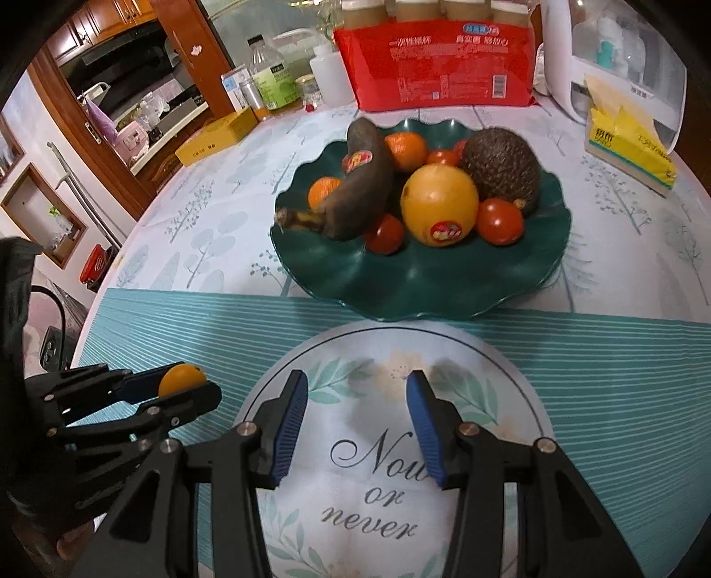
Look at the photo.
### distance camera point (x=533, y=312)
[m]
Approximately 0.146 meters.

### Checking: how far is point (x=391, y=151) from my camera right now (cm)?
The depth is 20.4 centimeters.

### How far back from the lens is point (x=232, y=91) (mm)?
About 426 millimeters from the camera.

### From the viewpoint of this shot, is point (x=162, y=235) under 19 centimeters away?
nope

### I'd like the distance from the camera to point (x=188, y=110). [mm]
Somewhere near 1089 millimeters.

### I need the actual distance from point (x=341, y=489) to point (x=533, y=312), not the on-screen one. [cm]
15.7 centimeters or so.

